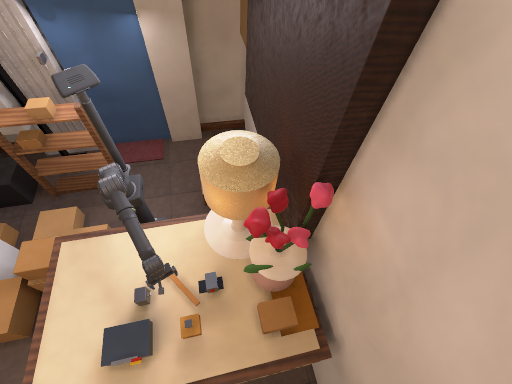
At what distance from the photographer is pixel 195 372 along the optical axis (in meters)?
1.23

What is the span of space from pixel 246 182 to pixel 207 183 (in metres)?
0.17

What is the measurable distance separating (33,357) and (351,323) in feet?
4.93

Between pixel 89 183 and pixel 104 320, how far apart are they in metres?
1.77

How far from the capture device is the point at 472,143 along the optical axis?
543mm

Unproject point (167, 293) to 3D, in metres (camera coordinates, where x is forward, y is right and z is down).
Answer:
(1.426, -0.482, 0.552)

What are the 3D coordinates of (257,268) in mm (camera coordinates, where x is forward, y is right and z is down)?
(1272, 7, 372)

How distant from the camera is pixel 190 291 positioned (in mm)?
1438

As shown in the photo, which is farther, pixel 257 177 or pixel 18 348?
pixel 18 348

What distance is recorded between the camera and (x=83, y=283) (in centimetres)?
143.0

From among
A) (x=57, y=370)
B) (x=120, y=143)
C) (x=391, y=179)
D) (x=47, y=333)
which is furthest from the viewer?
(x=120, y=143)

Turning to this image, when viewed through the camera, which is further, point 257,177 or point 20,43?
point 20,43

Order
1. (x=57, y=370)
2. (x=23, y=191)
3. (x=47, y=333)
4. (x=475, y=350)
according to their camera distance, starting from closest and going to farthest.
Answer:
(x=475, y=350) < (x=57, y=370) < (x=47, y=333) < (x=23, y=191)

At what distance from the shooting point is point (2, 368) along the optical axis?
1814 mm

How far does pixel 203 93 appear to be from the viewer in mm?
2891

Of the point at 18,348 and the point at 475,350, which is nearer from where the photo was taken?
the point at 475,350

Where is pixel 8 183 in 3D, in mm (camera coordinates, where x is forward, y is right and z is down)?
(2290, -2163, -74)

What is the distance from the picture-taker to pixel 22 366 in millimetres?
1826

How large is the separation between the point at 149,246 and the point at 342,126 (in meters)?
0.90

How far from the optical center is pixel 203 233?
1638 millimetres

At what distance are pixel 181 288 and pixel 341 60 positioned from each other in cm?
130.4

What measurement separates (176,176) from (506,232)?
2701 millimetres

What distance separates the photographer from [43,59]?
2.07 meters
